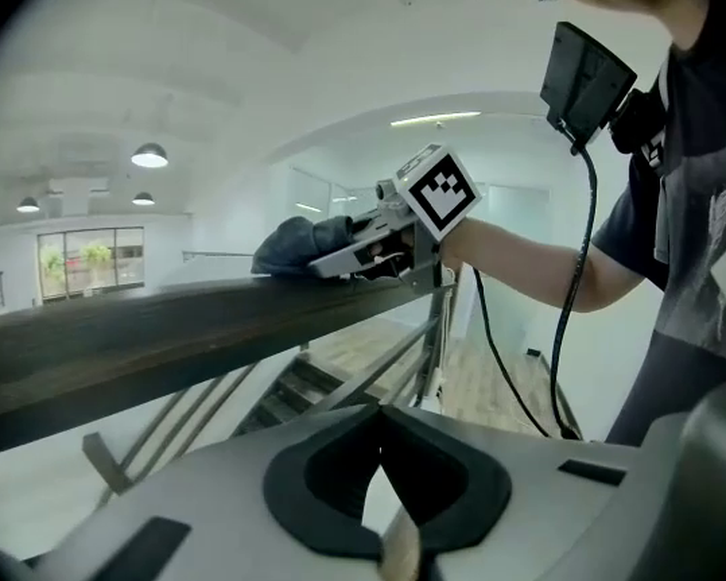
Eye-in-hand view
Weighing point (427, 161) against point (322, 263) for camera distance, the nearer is point (427, 161).
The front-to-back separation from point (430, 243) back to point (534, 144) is 6.2 ft.
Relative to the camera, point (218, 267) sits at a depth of 4.8 ft.
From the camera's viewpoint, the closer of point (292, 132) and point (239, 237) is point (292, 132).
